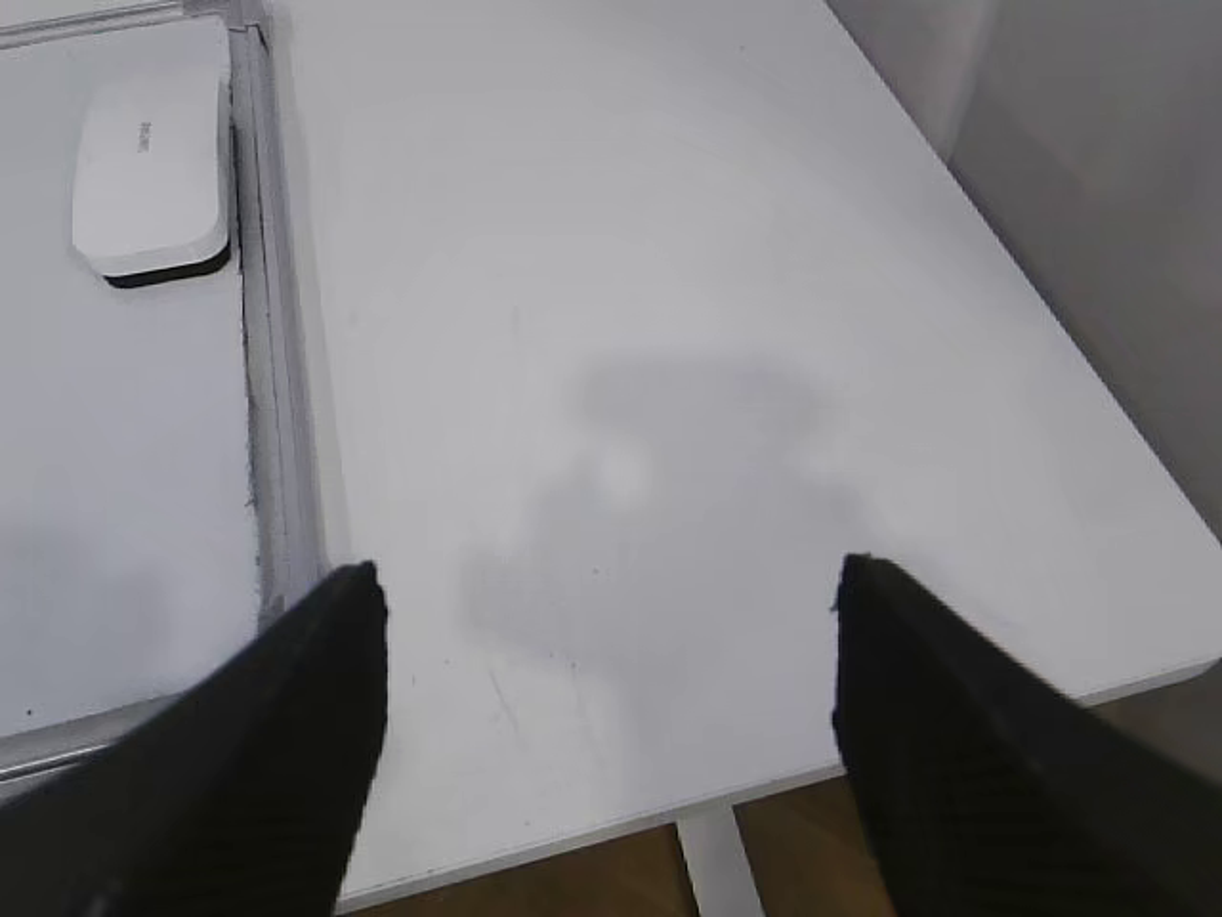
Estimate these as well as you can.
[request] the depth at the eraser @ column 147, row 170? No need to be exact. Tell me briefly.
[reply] 42cm from the camera.
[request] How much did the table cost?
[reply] Can't tell from the photo.
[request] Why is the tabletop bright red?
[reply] It isn't red; it's white.
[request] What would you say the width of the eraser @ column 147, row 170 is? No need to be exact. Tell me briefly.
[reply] Around 7cm, I'd say.
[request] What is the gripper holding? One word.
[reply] Nothing
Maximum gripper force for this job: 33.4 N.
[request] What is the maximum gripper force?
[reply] The maximum gripper force is 33.4 N.
